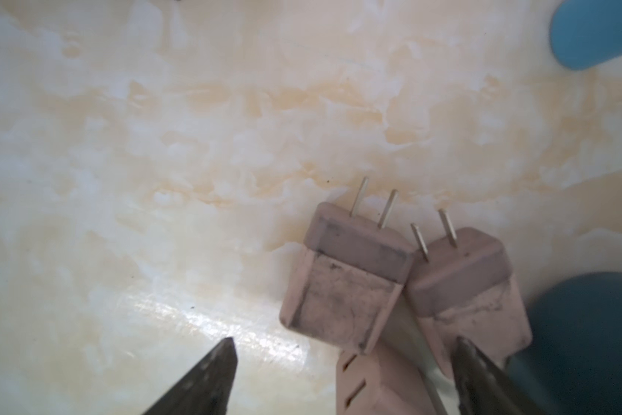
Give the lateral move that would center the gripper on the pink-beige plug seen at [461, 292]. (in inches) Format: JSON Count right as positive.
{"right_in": 1.7}
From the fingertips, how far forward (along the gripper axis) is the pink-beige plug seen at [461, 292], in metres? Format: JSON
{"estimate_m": 0.009}
